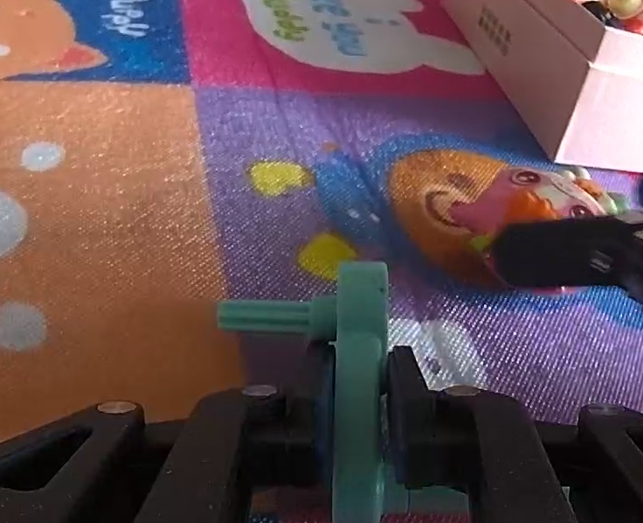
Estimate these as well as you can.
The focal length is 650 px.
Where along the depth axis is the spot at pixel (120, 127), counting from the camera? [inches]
9.4 inches.

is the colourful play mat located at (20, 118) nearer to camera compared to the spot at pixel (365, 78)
Yep.

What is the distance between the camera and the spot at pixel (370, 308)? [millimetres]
123 millimetres.

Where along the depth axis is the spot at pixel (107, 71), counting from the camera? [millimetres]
268 millimetres.

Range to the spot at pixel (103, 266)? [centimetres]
18.2 centimetres.

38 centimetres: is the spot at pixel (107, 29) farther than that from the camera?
Nope.

